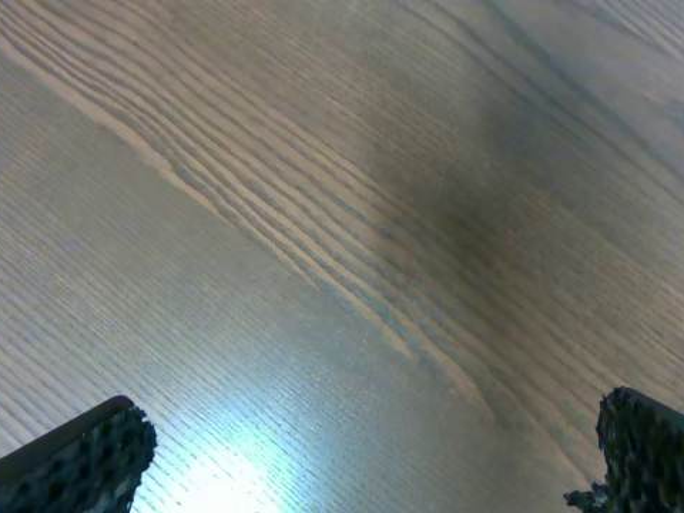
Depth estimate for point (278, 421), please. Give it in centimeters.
Close to 28 centimeters.

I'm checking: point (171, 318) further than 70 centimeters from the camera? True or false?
False

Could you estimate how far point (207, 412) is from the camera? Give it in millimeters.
About 283 millimeters from the camera.

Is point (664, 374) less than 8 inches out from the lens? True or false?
False

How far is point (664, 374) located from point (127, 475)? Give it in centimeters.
Just about 32 centimeters.

